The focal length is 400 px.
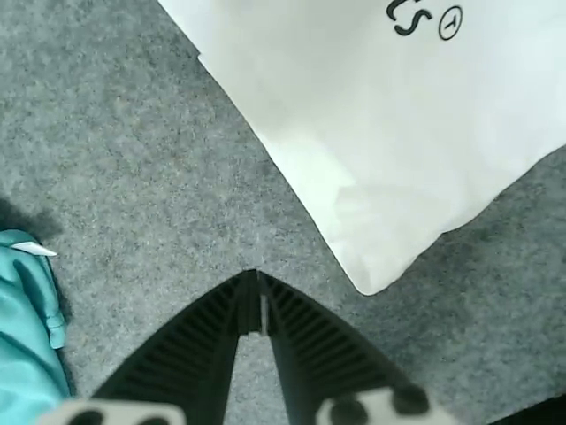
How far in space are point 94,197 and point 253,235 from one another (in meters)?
0.075

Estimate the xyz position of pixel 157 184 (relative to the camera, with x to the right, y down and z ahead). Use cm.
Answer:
(-5.7, -1.3, 18.3)

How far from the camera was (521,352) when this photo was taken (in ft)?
0.756

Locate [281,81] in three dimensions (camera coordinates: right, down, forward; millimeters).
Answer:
(0, -53, 161)

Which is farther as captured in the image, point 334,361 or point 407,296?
point 407,296

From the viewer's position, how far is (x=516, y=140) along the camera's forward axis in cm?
17.0

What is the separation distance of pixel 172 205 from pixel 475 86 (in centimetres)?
14.0

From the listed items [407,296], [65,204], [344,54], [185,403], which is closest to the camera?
[185,403]

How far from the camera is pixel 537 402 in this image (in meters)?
0.244

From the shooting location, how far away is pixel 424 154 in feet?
0.544

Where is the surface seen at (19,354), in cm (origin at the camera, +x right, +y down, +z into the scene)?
(-12.7, 6.8, 19.2)

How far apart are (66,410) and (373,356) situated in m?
0.063

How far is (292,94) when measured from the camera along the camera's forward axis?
0.161m

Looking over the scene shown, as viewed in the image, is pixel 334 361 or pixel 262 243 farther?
pixel 262 243

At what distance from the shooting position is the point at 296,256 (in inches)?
7.92

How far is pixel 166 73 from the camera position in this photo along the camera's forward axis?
162 mm

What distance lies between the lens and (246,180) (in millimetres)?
183

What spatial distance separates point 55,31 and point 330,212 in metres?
0.132

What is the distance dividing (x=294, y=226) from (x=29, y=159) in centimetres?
12.1

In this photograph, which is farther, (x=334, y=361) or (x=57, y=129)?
(x=57, y=129)

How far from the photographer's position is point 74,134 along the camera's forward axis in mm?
171

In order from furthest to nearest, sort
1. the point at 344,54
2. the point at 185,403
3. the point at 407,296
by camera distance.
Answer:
the point at 407,296, the point at 344,54, the point at 185,403

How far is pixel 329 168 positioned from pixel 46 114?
0.397 feet
